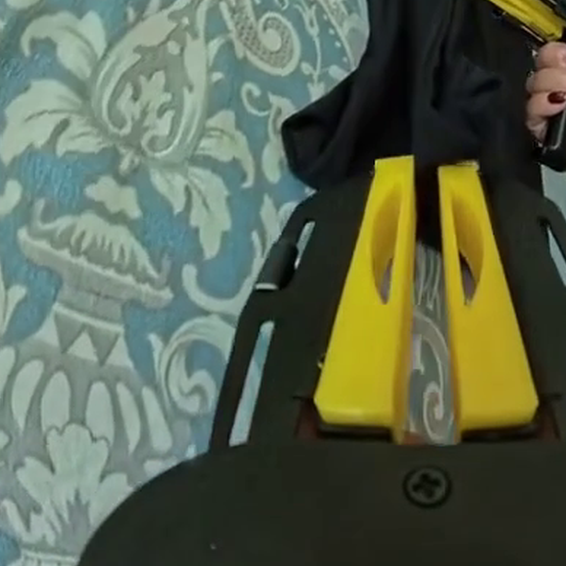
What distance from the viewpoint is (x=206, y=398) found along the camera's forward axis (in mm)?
135

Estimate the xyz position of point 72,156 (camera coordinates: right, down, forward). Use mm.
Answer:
(-64, -32, 114)

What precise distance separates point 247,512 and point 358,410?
2.5 centimetres

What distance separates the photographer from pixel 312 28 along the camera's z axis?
18.2 centimetres

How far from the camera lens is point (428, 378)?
211 mm

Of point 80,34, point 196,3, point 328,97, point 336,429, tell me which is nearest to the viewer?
point 336,429

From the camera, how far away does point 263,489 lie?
2.33 inches

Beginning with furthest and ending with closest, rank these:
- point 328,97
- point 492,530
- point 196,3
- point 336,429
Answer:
point 328,97
point 196,3
point 336,429
point 492,530

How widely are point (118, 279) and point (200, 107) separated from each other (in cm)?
6.6

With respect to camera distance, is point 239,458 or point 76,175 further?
point 76,175

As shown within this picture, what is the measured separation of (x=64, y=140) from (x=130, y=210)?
0.028 meters

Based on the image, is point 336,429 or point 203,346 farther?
point 203,346

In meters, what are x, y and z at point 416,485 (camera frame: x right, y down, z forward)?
(0.017, 0.030, 0.055)

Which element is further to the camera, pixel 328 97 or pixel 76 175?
pixel 328 97

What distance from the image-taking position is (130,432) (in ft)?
0.387

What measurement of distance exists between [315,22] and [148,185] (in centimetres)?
12.7

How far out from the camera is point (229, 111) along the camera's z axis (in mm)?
149

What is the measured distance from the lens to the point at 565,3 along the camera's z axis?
15.9cm

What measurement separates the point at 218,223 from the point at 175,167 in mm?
24

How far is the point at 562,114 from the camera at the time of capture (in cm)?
19.1

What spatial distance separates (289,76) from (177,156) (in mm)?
71

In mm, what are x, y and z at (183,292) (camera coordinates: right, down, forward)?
(-32, 4, 135)

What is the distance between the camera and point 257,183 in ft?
0.515
